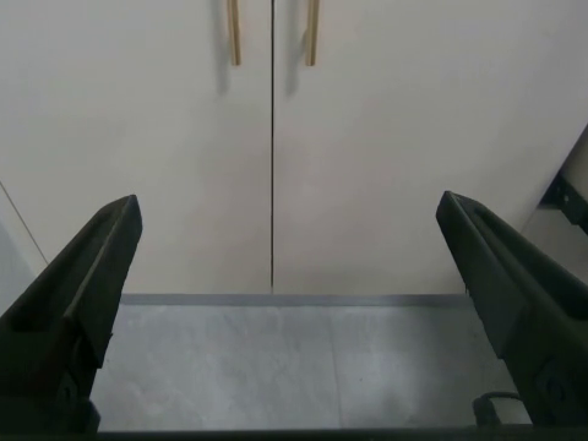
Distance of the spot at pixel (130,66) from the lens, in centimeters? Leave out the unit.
42.8
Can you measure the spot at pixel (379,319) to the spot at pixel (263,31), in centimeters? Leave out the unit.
60.0
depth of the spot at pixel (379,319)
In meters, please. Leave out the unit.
0.821
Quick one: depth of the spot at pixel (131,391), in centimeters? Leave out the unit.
69.4
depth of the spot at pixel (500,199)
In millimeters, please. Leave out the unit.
607
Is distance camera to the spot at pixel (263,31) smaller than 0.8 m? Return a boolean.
True
